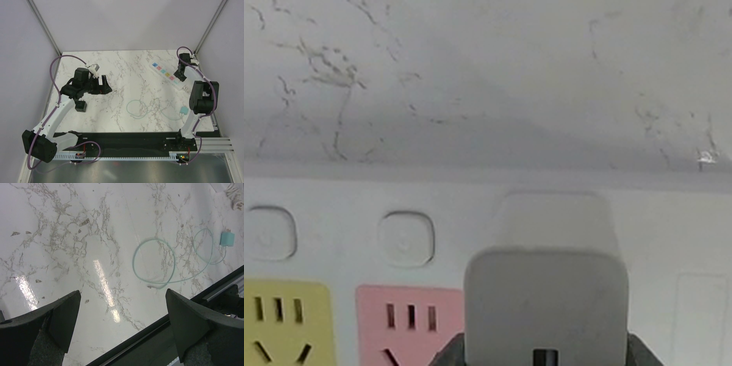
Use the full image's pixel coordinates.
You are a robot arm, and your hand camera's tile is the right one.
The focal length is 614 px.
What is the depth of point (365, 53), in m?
0.192
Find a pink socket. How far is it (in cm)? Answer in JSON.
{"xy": [409, 335], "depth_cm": 18.7}
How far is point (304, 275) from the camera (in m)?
0.184
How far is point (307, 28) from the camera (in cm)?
19.1
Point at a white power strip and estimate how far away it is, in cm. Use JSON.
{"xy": [715, 294], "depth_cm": 18.2}
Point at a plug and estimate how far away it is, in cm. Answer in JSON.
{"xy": [543, 340], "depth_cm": 12.4}
